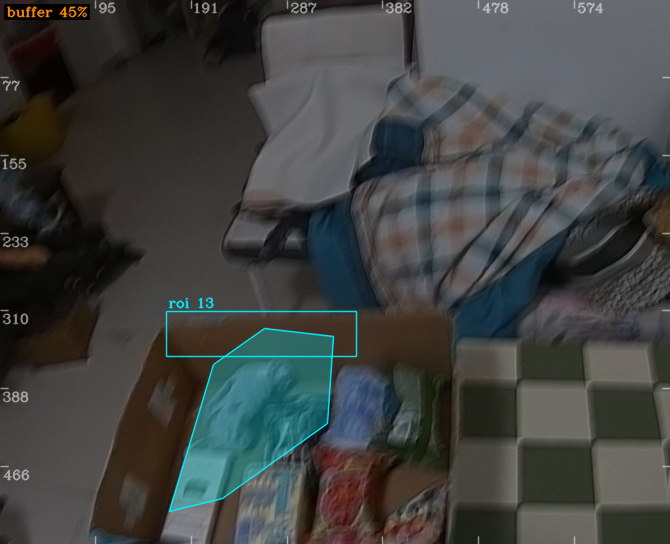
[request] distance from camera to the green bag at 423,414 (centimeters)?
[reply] 54.4
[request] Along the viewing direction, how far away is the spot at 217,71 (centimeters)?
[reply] 377.2
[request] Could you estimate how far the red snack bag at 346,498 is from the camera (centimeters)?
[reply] 52.3
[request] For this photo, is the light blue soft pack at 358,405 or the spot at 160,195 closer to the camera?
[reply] light blue soft pack at 358,405
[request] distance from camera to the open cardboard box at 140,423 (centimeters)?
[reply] 59.2
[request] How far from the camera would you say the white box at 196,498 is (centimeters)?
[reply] 57.8
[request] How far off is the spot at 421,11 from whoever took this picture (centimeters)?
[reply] 120.5
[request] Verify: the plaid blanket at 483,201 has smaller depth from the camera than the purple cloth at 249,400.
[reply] No
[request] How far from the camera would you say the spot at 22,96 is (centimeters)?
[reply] 360.4
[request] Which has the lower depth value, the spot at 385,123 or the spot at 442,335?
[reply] spot at 442,335
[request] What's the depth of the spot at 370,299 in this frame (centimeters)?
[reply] 132.1
